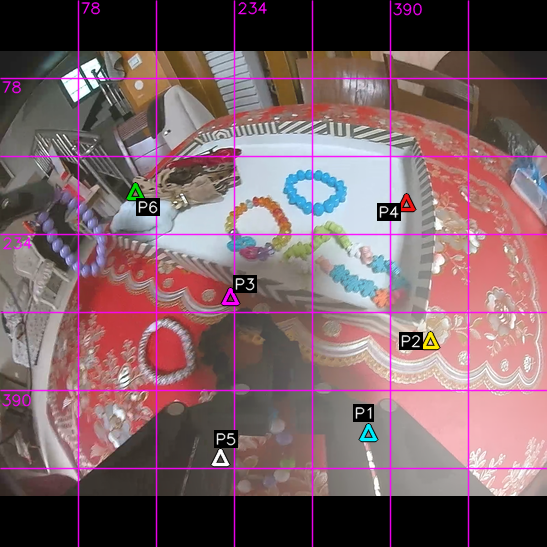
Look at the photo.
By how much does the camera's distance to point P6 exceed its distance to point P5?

Approximately 5.3in

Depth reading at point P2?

Approximately 4.3in

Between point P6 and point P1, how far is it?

Approximately 11.3in

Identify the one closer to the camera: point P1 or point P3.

Point P1

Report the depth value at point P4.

Approximately 6.2in

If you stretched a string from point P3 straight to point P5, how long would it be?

Approximately 4.8in

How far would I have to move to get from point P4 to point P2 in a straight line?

Approximately 5.0in

